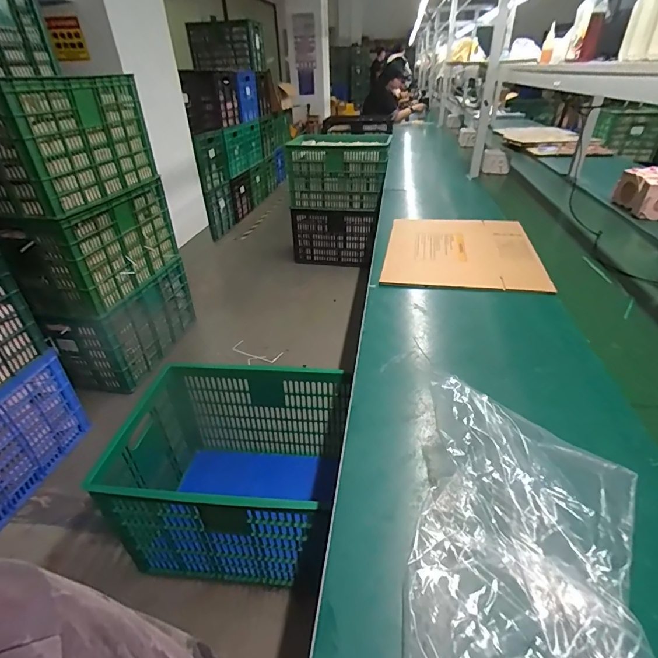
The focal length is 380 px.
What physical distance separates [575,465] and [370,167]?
6.926 feet

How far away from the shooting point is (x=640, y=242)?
4.507ft

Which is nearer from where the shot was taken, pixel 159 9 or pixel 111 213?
pixel 111 213

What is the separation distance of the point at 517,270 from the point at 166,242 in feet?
5.045

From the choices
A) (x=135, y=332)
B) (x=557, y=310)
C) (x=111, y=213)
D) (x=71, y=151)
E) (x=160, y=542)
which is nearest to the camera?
(x=557, y=310)

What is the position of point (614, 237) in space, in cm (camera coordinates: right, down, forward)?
(105.1, -33.6, 141.4)

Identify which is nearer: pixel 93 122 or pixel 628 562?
pixel 628 562

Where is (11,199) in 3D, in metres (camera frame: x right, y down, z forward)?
(-1.048, -0.428, 1.268)

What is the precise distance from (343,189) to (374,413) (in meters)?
2.063

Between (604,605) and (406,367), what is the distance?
407 mm

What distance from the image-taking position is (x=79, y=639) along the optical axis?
0.147 m

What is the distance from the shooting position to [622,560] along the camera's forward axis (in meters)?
0.419

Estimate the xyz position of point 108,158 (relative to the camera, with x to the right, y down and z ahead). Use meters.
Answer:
(-0.836, -0.646, 1.455)

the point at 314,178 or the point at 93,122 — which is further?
the point at 314,178

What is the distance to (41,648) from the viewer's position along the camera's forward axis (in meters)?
0.136

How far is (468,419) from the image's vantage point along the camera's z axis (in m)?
0.495

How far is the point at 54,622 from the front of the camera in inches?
5.67

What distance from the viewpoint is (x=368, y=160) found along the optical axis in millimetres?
2271

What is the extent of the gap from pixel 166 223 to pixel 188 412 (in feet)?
3.214

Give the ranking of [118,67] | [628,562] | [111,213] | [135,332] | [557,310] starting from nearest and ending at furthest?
[628,562]
[557,310]
[111,213]
[135,332]
[118,67]

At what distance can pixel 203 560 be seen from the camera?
1042 mm

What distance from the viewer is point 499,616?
0.379m

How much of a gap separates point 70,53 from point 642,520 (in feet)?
8.778
